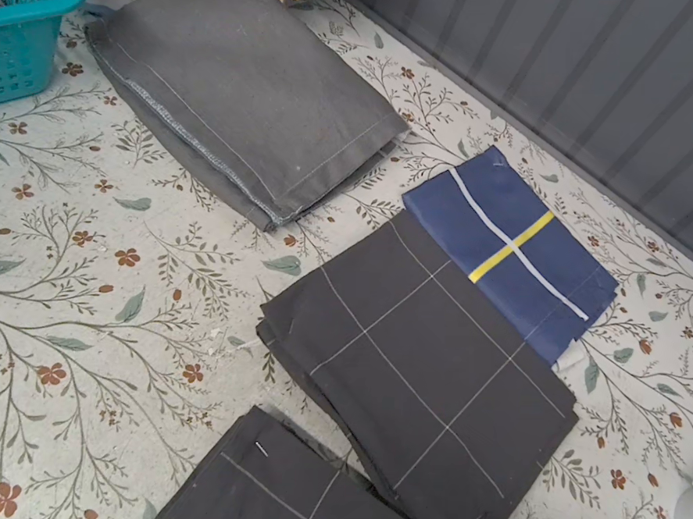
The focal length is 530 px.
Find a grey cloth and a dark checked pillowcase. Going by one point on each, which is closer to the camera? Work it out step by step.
Grey cloth: at (254, 104), depth ≈ 48.7 cm
Dark checked pillowcase: at (452, 407), depth ≈ 42.5 cm
Compare the depths: 42.5 < 48.7
Answer: dark checked pillowcase
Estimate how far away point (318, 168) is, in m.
0.49
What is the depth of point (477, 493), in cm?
39.7
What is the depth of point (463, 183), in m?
0.57
